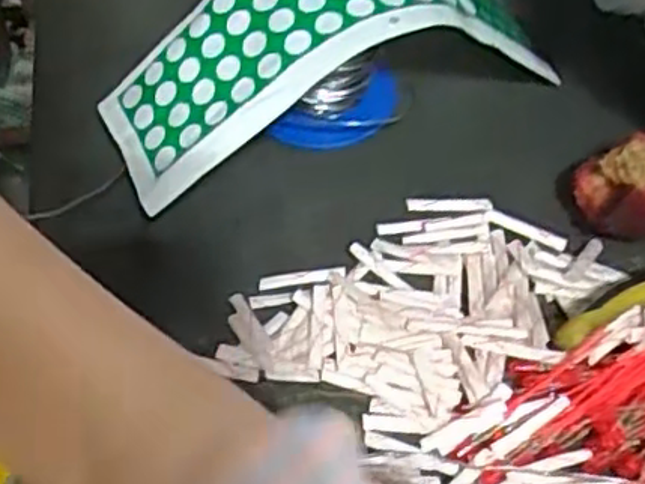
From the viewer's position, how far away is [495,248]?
33.3 cm

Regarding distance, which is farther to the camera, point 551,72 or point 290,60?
point 551,72

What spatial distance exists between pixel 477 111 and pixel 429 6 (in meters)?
0.069

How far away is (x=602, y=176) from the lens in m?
0.329

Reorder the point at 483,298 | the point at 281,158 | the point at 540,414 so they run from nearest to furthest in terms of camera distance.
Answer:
the point at 540,414, the point at 483,298, the point at 281,158

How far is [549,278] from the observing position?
319 mm

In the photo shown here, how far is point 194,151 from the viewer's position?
31.9 centimetres

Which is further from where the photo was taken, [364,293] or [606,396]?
[364,293]

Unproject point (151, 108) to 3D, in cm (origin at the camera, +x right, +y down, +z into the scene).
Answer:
(-6.7, -5.2, 34.1)

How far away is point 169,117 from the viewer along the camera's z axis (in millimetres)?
335

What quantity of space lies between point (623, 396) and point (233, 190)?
16.8cm

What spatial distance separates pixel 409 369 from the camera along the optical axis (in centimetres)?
29.2

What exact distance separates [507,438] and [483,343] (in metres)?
0.037

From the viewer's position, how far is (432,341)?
30.0 centimetres

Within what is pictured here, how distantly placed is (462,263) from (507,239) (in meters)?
0.022

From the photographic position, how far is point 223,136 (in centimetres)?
31.8

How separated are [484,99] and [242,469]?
0.278 m

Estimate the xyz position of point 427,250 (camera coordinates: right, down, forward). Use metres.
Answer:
(0.039, 0.003, 0.332)

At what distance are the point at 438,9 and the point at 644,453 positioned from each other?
16.9 centimetres

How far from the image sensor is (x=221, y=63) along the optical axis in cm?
33.0

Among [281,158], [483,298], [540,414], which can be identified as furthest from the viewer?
[281,158]

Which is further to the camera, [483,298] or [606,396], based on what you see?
[483,298]

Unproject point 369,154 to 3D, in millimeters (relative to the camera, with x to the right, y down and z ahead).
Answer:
(19, -35, 363)
